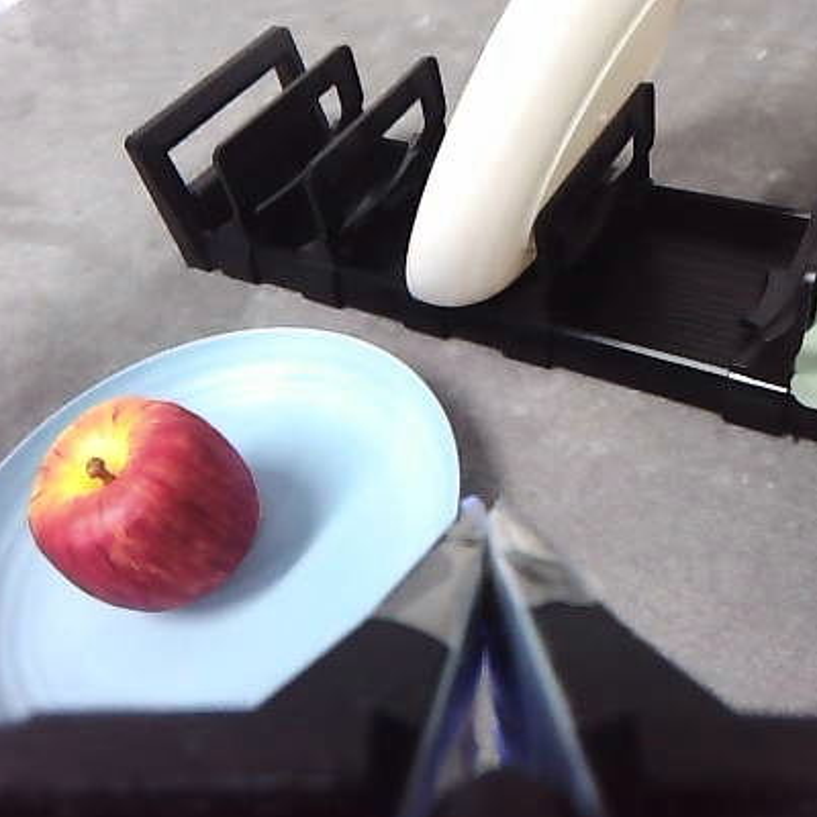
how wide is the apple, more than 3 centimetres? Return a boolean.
True
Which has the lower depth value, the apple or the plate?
The apple.
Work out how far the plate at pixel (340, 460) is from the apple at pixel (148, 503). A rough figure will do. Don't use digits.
Nine centimetres.
